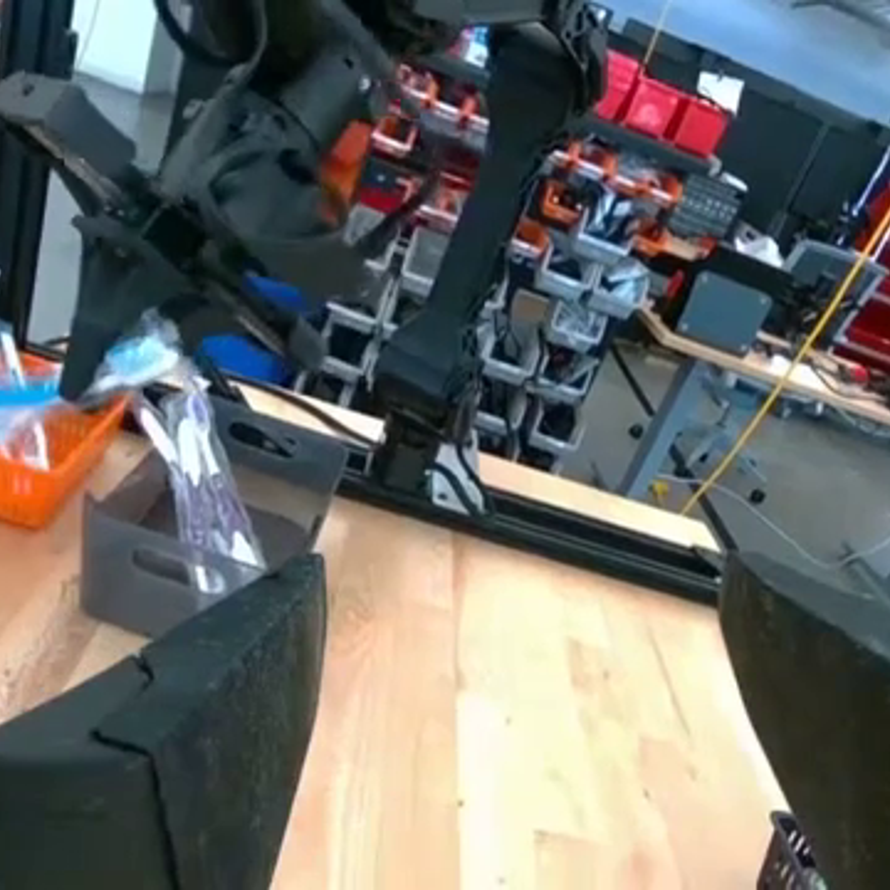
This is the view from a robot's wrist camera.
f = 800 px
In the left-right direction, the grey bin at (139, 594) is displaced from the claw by 0.20 m to the left.
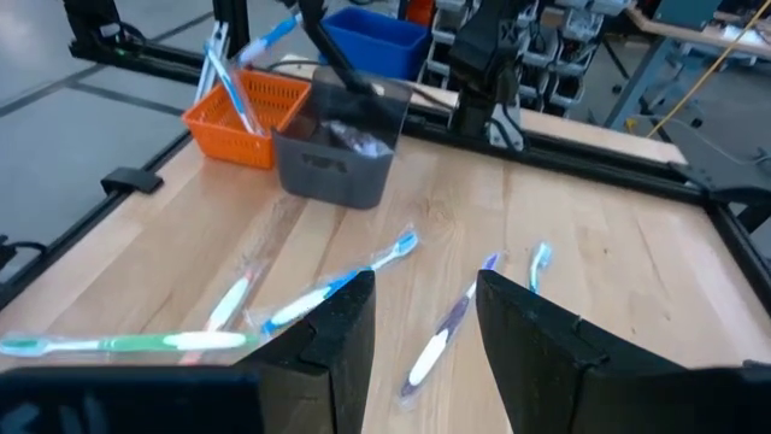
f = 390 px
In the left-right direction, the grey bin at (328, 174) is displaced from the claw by 0.08 m to the left.
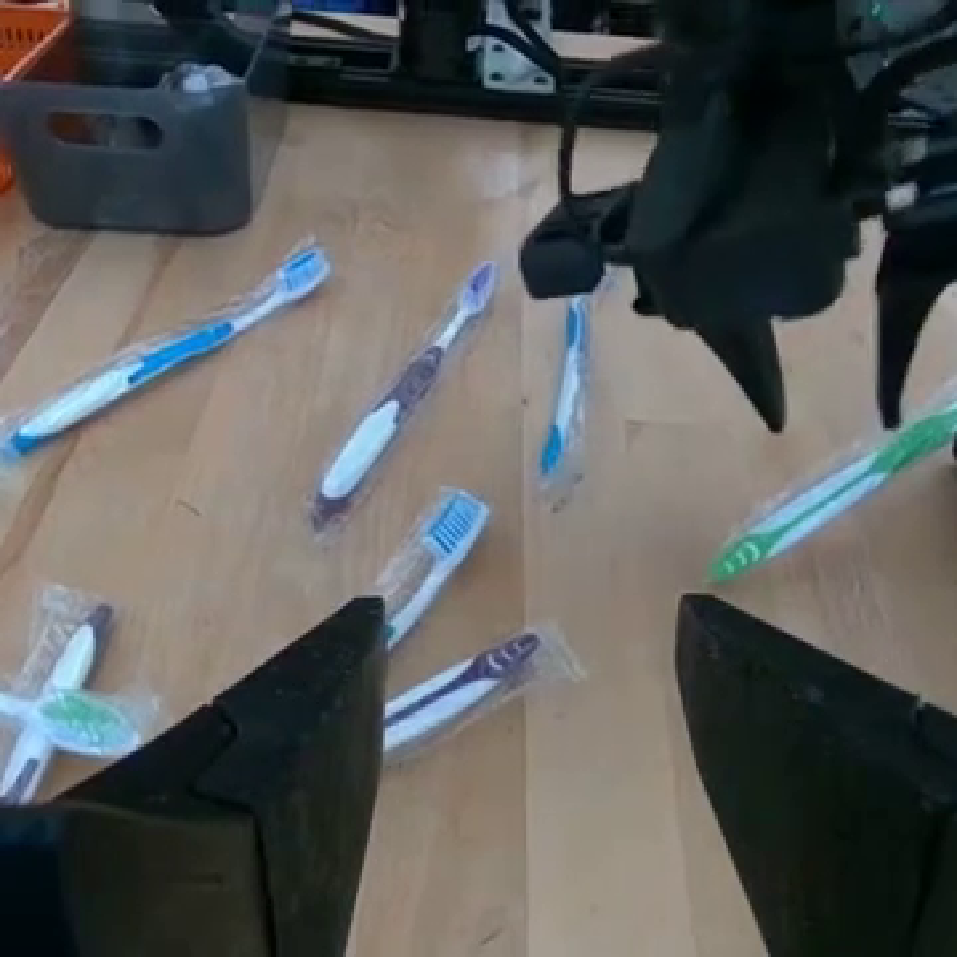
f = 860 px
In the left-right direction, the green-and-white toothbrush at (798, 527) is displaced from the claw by 0.12 m to the right.
